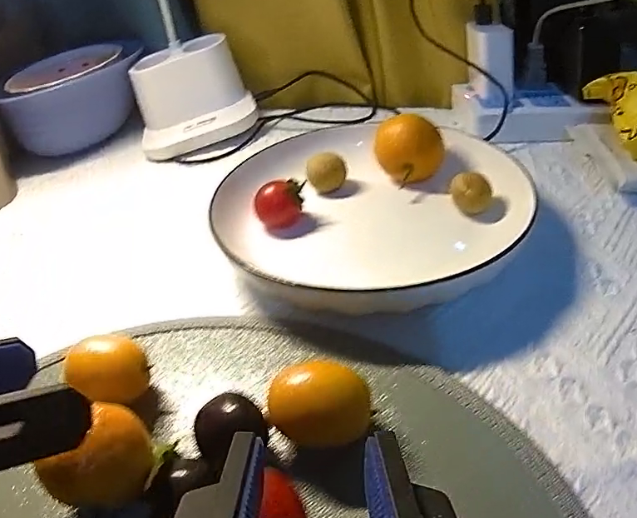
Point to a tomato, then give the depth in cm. (281,514), 13 centimetres
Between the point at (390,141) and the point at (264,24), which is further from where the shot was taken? point at (264,24)
